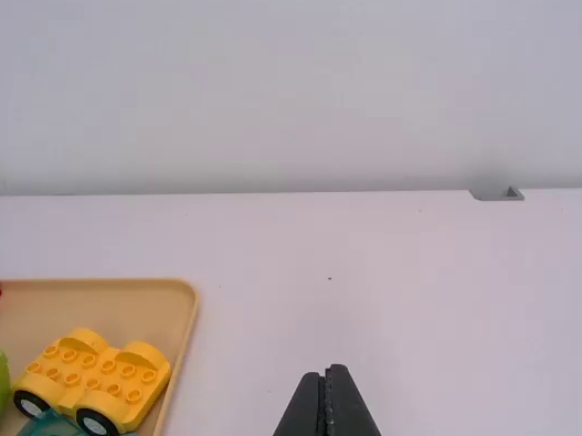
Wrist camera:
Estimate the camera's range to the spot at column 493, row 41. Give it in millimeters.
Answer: 491
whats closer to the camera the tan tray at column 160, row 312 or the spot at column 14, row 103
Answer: tan tray at column 160, row 312
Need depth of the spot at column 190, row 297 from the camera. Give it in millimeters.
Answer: 395
